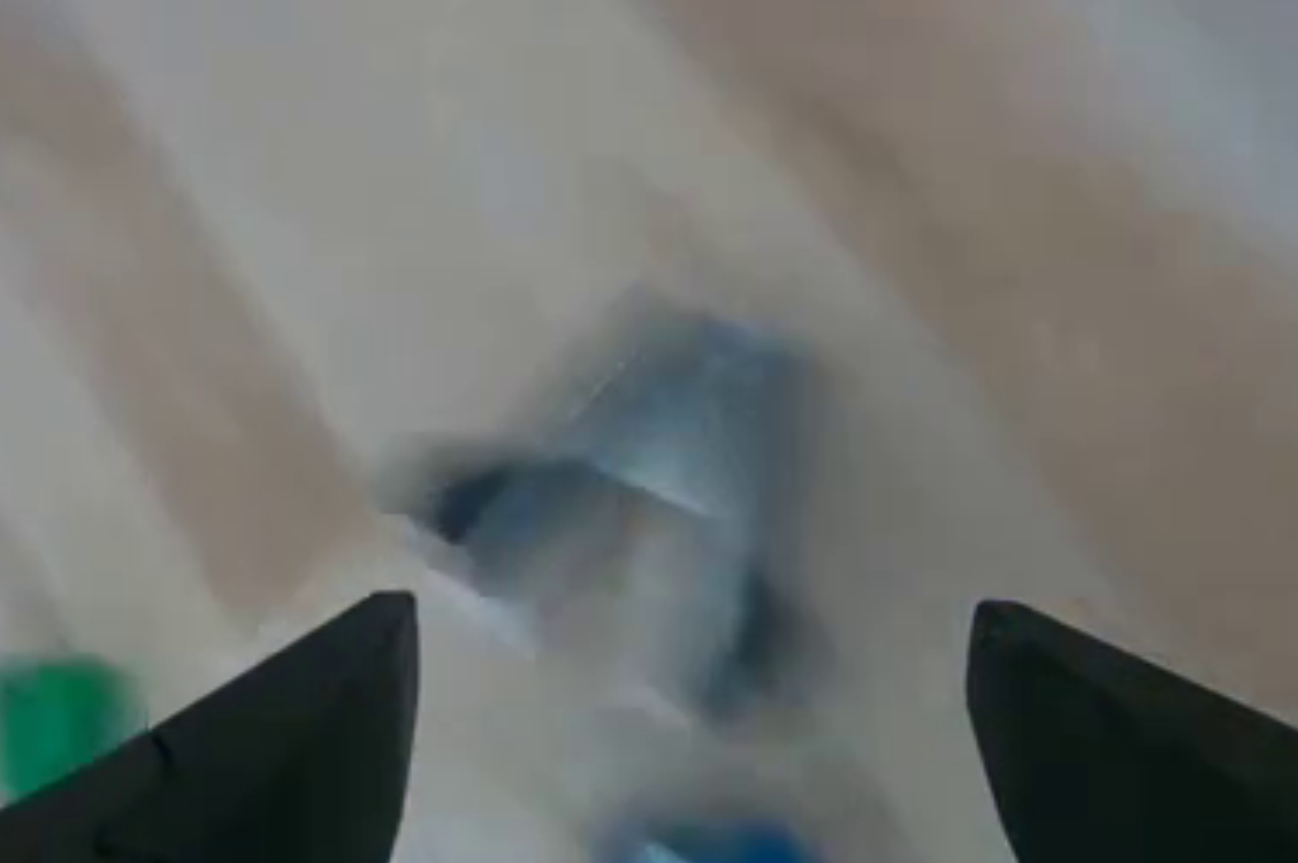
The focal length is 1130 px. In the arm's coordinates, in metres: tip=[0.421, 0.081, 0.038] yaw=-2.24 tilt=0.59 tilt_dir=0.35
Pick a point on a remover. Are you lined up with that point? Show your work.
Remover: at (664, 464)
Spot straight below the gripper: (850, 568)
Gap right in the picture ≈ -0.023 m
Gap up in the picture ≈ 0.014 m
Picture right, in the arm's axes = (cos(yaw), sin(yaw)) = (cos(-2.24), sin(-2.24)) = (-0.620, -0.784)
Picture up, in the arm's axes = (-sin(yaw), cos(yaw)) = (0.784, -0.620)
Move = gap right × picture right + gap up × picture up = -0.023 × (-0.620, -0.784) + 0.014 × (0.784, -0.620) = (0.025, 0.009) m
Target = tip + move = (0.421, 0.081) + (0.025, 0.009) = (0.446, 0.090) m
Length of the move = √(0.025² + 0.009²) = 0.027 m
Lined up (within 0.02 m)? 0.027 ≥ 0.02, so no
